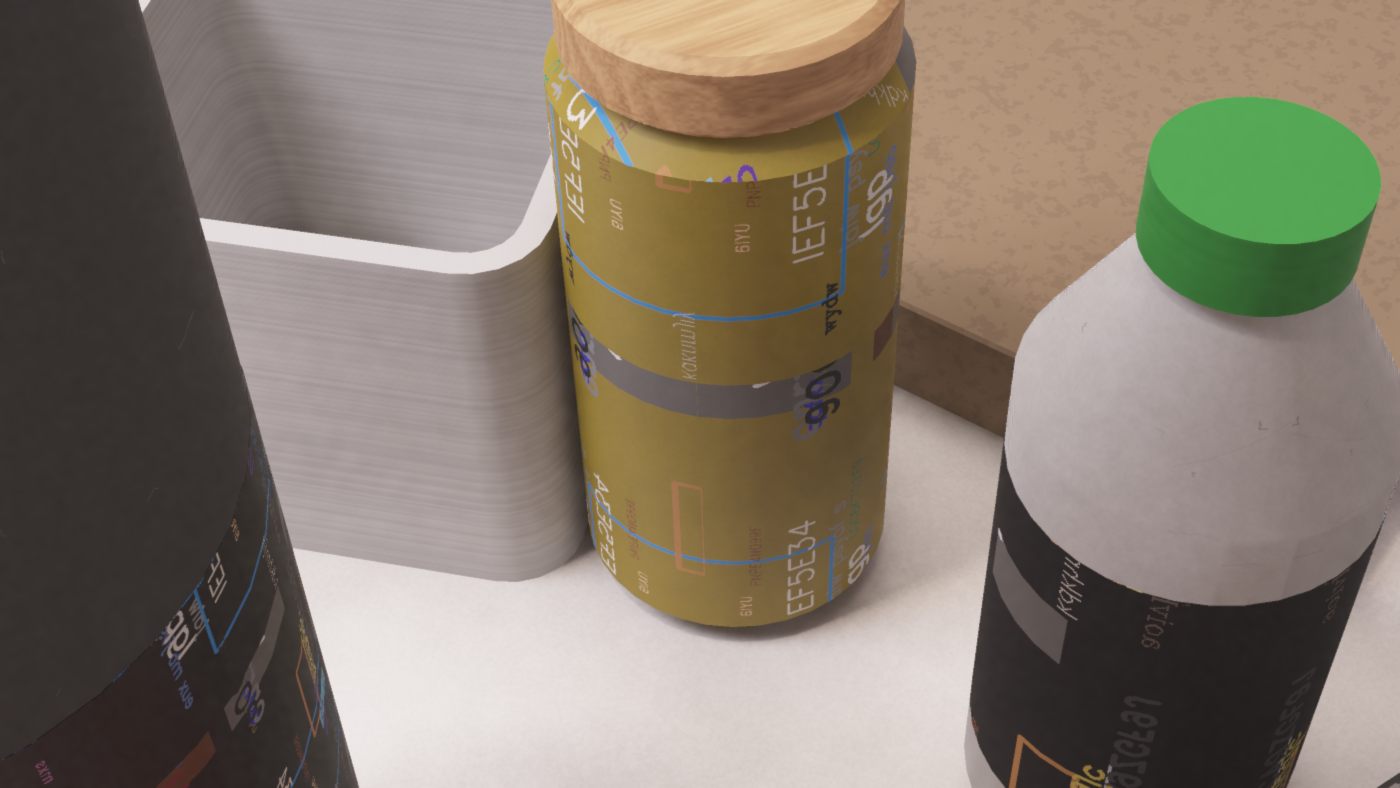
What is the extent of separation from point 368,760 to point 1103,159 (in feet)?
0.681

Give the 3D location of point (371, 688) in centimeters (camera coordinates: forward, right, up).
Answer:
(37.6, -6.3, -5.7)

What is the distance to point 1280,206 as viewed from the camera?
254mm

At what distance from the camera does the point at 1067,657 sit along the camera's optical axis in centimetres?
30.3

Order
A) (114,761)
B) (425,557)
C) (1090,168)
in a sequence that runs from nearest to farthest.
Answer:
(114,761) → (425,557) → (1090,168)

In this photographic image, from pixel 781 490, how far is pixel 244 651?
5.96 inches

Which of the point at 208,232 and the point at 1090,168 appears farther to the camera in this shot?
the point at 1090,168

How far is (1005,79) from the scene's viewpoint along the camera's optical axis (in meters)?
0.459

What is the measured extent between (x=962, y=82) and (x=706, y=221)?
17.5 centimetres

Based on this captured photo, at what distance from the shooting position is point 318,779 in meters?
0.243

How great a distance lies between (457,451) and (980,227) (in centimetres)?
13.0

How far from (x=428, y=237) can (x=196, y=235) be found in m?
0.262

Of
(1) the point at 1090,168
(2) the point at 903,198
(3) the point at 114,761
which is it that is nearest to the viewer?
(3) the point at 114,761

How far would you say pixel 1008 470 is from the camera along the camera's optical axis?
29.9 centimetres

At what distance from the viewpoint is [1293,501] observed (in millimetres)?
269

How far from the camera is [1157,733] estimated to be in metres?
0.305

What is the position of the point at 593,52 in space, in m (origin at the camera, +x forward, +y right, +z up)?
(0.292, -0.016, 0.051)

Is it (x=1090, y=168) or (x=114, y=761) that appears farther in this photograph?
(x=1090, y=168)

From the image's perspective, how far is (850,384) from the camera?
1.112 ft

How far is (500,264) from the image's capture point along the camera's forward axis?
33.3 cm

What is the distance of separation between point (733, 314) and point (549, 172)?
0.053 meters

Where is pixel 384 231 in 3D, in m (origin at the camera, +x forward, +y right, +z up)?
(0.455, -0.073, 0.038)

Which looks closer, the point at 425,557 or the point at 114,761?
the point at 114,761
